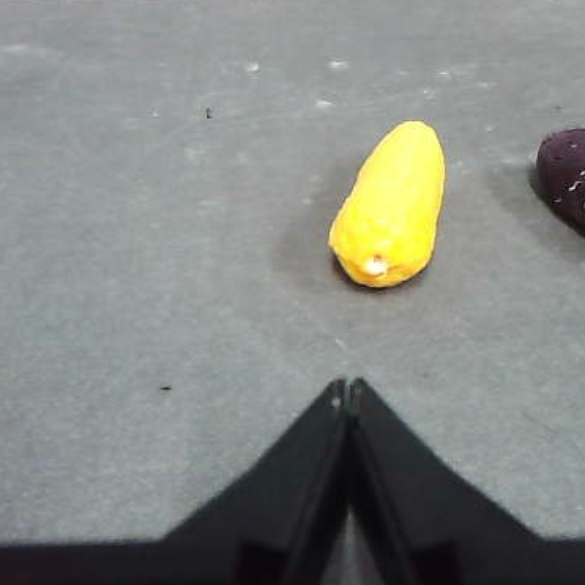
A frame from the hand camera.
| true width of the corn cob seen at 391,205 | 43 millimetres |
